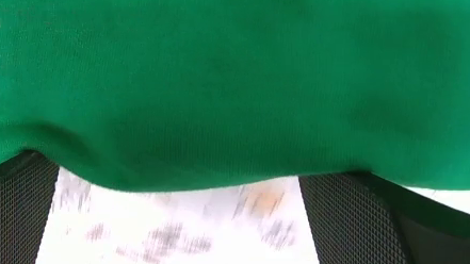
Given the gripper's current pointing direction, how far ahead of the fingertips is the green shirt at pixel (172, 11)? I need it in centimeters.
2.1 cm
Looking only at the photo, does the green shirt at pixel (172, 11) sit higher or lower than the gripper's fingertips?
higher
